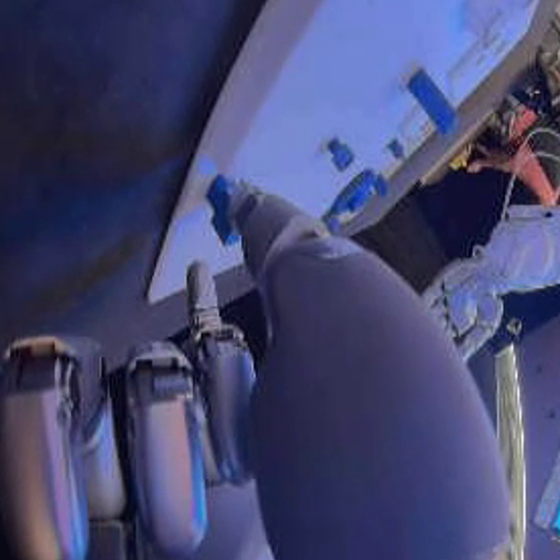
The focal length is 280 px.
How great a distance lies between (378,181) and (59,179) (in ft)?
1.173

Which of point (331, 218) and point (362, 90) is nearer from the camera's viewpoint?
point (362, 90)

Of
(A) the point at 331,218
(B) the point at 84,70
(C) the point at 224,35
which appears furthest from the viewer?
(A) the point at 331,218

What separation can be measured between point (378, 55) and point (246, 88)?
6.8 cm

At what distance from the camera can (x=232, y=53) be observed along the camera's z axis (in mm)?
88

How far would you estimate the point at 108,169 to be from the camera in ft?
0.293

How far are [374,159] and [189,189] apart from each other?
22.8 cm

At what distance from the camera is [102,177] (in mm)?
90

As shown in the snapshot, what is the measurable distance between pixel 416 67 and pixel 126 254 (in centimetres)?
19.5

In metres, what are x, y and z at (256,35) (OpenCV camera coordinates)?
(-0.008, -0.069, 0.083)

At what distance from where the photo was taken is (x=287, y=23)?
78mm

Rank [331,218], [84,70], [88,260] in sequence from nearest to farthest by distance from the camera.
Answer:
[84,70]
[88,260]
[331,218]

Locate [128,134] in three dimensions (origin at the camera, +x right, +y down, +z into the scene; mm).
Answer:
(-53, -43, 85)

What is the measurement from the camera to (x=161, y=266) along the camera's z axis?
0.166 metres

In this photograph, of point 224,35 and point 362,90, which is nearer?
point 224,35

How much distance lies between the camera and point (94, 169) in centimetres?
8.4

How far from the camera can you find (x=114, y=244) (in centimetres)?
12.4

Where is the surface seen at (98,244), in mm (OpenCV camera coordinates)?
(-86, -15, 114)

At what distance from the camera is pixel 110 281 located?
14.4 centimetres

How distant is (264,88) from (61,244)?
9.7 cm

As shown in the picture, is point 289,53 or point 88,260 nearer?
point 289,53

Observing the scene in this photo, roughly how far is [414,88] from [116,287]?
21.4 cm

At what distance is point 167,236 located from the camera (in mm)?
147
